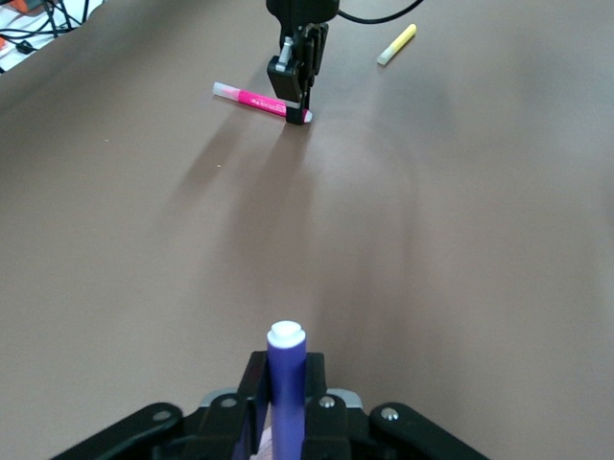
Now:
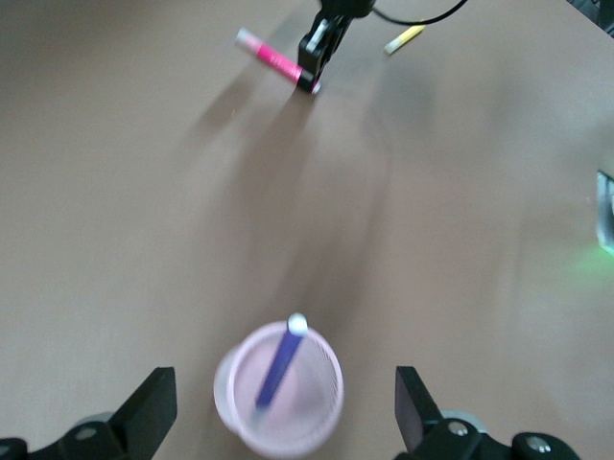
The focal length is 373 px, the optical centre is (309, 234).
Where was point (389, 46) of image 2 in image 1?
[382, 57]
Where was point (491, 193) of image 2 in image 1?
[552, 176]
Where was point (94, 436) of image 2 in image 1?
on the gripper
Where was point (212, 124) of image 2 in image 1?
[197, 183]
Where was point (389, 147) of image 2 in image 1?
[409, 157]
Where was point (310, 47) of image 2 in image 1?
[280, 68]
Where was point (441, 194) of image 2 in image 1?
[488, 193]
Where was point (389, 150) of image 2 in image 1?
[408, 161]
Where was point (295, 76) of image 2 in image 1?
[282, 111]
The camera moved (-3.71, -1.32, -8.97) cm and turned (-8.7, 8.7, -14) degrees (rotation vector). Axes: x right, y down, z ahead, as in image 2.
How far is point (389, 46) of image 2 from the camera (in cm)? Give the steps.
Match in image 1: (382, 57)
Lens distortion: small
Without the rotation = (382, 57) rotated by (8.7, -8.7, 14) degrees = (378, 7)
Shift in y = 7 - 46 = -39 px
Pixels from centre = 7 - 234 = -227 px
Depth = (focal length * move down - pixels from centre * move ahead) / shift = (373 * (-1.32) - (-227) * (-8.97)) / (-39) = (-492.36 - 2036.19) / (-39) = -2528.55 / (-39) = 64.8 cm
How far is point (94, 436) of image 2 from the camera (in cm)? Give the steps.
Match in image 1: it moves with the camera, so can't triangulate
Depth by eye: about 10.1 cm
